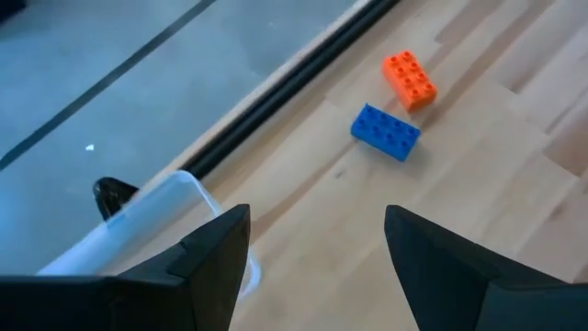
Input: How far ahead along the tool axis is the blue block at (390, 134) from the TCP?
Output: 19.7 cm
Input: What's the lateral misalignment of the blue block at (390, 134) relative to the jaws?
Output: right: 8.5 cm
